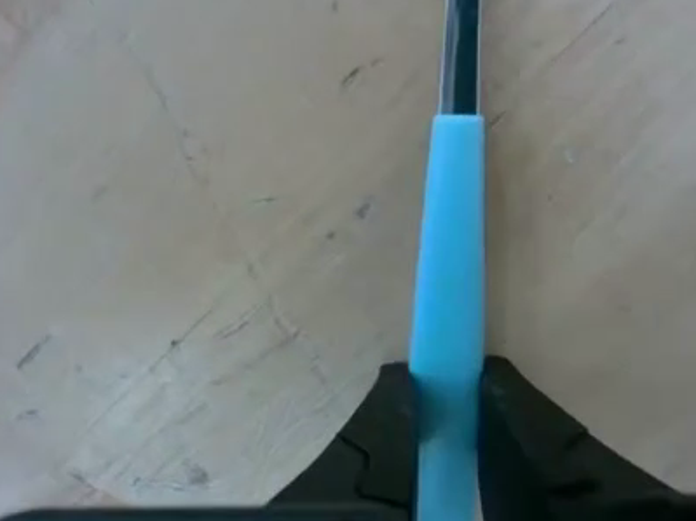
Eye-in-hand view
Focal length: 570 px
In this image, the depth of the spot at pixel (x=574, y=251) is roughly 8.4 centimetres.
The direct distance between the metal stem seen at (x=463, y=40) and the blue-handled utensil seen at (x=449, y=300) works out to 3.4 centimetres.
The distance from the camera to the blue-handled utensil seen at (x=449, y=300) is 8.0 centimetres.
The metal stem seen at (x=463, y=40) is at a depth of 7.2 centimetres.
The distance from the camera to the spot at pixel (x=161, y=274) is 8.5 centimetres.
